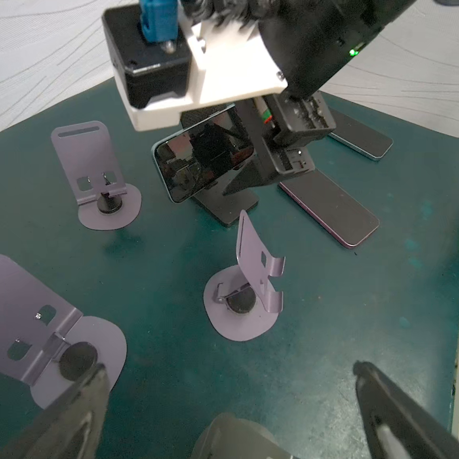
Lateral offset, tool tip to the dark grey stand at x=238, y=444? Tell me briefly.
0.2 inches to the right, roughly.

Along the gripper's own up/down axis, how far is the dark grey stand at x=238, y=444 from the gripper's pointing line? Answer in a sentence.
It's 3.6 inches down.

Range to the dark grey stand at x=238, y=444? Tell me briefly.
6.2 inches, roughly.

